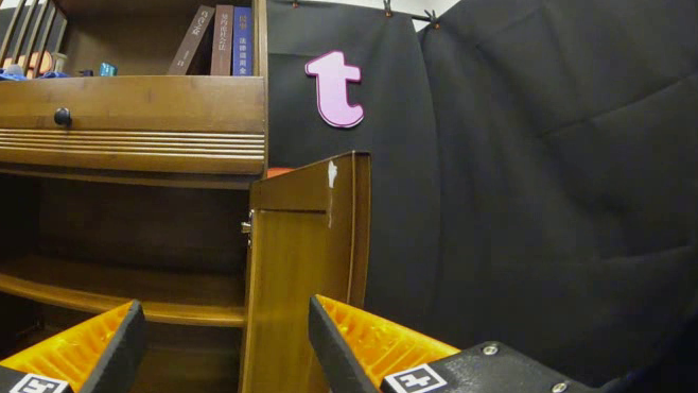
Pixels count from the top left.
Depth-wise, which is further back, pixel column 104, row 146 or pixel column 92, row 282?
Pixel column 92, row 282
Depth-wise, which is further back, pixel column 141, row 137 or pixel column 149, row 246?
Pixel column 149, row 246
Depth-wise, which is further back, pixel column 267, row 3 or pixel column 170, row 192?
Pixel column 267, row 3
